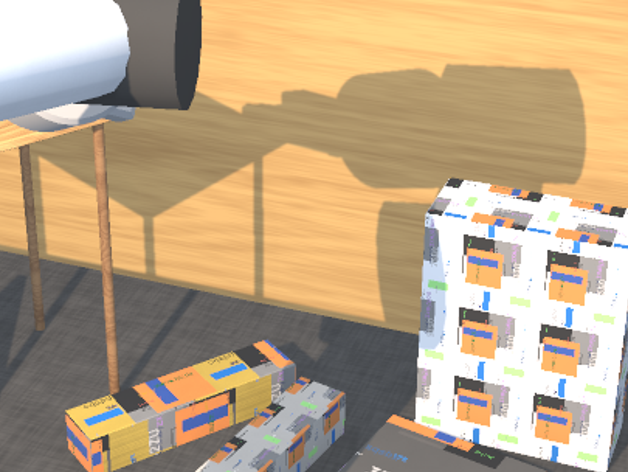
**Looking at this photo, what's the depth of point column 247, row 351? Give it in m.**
1.25 m

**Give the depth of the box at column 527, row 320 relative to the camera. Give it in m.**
1.13 m

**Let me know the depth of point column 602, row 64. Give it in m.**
1.36 m

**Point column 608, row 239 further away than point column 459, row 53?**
no

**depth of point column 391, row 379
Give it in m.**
1.28 m

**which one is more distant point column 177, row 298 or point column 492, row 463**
point column 177, row 298

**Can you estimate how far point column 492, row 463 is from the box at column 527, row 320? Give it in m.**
0.12 m

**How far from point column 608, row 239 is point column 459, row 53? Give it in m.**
0.37 m

